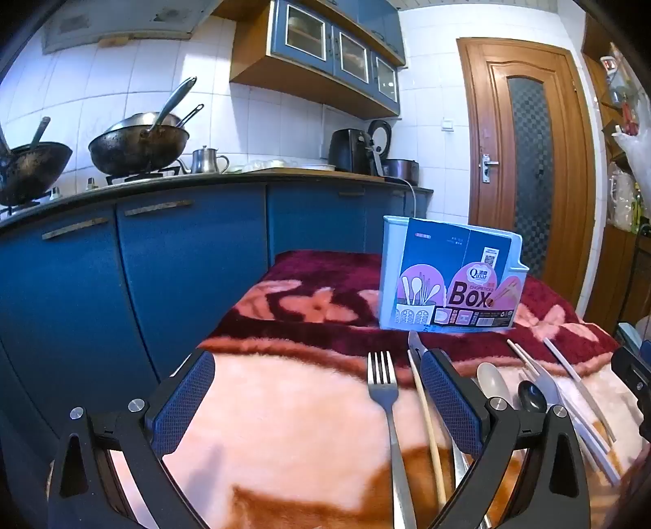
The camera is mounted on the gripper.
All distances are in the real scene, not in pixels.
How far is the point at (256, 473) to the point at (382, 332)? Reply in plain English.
The distance separating the point at (256, 473) and the point at (382, 332) is roughly 18.9 centimetres.

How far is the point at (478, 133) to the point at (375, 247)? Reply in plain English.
The distance separating the point at (478, 133) and the point at (375, 247) is roughly 102.3 centimetres.

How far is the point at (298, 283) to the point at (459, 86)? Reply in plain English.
The distance separating the point at (298, 283) and the point at (459, 86) is roughly 168.1 centimetres.

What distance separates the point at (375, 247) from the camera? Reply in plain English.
The image puts the point at (375, 247) at a depth of 108.8 centimetres.

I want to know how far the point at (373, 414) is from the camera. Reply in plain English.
By my estimate, the point at (373, 414) is 15.6 centimetres from the camera.

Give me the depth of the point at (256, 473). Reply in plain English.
The point at (256, 473) sits 11.1 centimetres from the camera.

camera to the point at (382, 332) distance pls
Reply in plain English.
The camera sees the point at (382, 332) at a depth of 25.9 centimetres.

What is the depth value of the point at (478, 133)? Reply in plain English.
The point at (478, 133) sits 110.0 centimetres from the camera.

